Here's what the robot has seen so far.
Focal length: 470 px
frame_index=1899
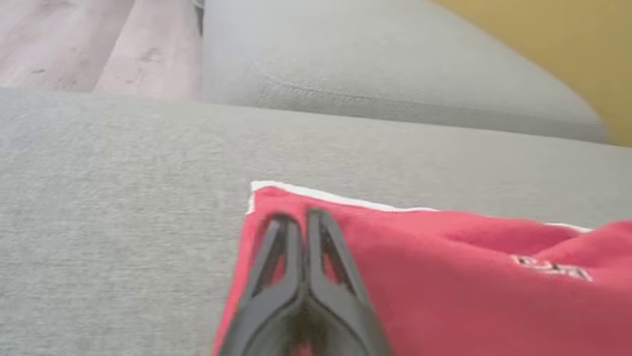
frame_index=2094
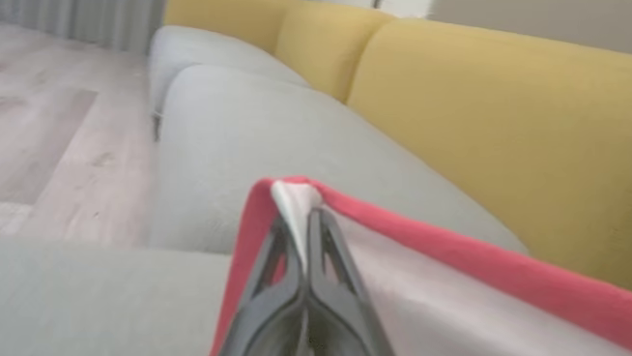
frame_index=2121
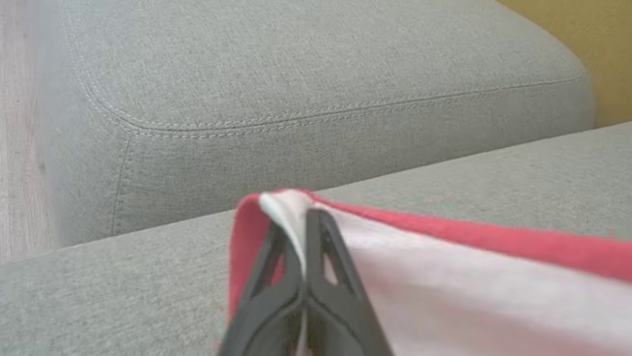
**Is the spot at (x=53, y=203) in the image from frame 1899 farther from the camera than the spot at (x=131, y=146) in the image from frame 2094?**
No.

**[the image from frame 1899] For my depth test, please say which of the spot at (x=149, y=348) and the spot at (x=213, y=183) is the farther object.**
The spot at (x=213, y=183).

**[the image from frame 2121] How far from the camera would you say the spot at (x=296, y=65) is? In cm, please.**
39.3cm.

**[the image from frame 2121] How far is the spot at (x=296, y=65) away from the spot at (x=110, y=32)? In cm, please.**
16.5cm.

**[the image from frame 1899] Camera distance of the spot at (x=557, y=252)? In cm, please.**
22.3cm.

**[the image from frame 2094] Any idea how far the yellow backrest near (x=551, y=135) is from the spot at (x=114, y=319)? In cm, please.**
78.7cm.

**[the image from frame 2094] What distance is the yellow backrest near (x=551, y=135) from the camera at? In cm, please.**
83.5cm.

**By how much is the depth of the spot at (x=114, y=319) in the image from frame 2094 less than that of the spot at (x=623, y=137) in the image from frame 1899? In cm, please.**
45.0cm.

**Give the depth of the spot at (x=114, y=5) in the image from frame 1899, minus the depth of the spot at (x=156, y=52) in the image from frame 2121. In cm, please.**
144.8cm.

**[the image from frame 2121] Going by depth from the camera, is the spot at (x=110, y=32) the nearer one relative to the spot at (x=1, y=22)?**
Yes.

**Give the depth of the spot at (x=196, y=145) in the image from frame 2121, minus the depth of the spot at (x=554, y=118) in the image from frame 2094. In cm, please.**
-50.6cm.

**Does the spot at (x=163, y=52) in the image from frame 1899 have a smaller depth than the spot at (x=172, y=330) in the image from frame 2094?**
No.

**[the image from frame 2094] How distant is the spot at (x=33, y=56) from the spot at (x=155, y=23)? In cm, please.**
108.3cm.

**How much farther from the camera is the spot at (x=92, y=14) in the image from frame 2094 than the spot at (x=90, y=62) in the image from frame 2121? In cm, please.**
283.2cm.

